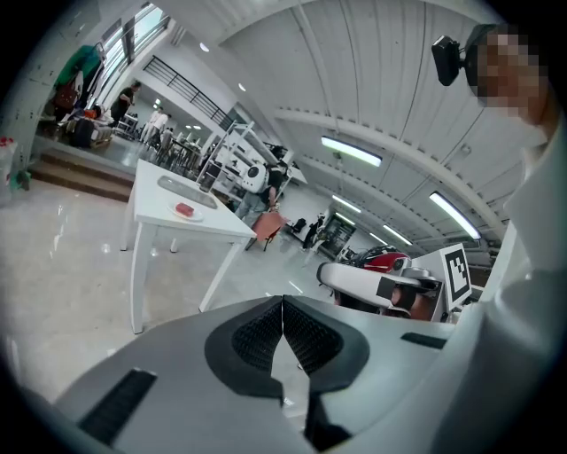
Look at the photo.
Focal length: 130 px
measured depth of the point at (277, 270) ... 2372mm
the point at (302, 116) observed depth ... 2194mm
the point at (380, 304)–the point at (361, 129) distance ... 2605mm
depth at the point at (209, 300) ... 809mm
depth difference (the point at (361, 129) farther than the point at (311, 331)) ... 1636mm
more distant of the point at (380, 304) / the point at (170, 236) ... the point at (170, 236)
